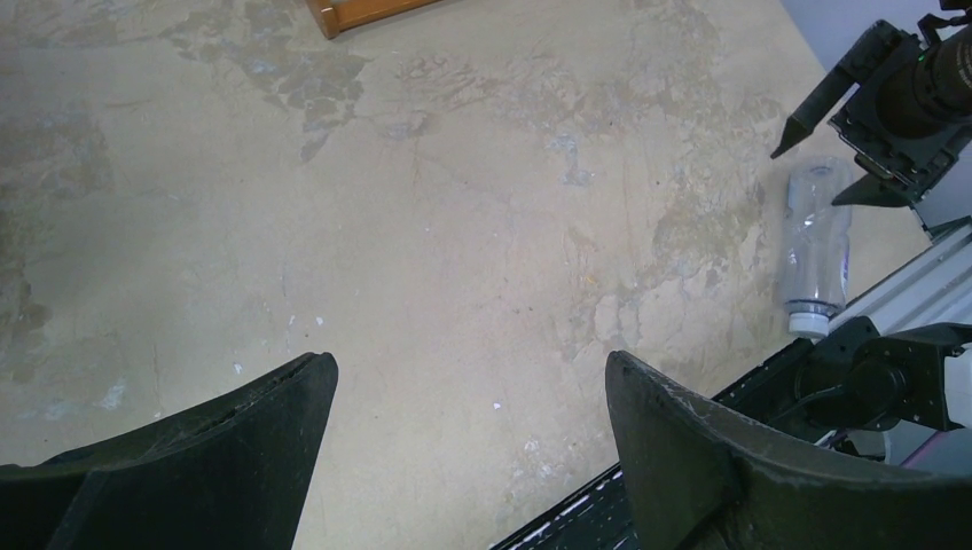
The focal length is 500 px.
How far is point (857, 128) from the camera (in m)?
0.39
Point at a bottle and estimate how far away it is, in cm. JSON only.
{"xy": [815, 222], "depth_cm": 52.4}
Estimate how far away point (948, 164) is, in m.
0.38
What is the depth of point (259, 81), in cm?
43.5
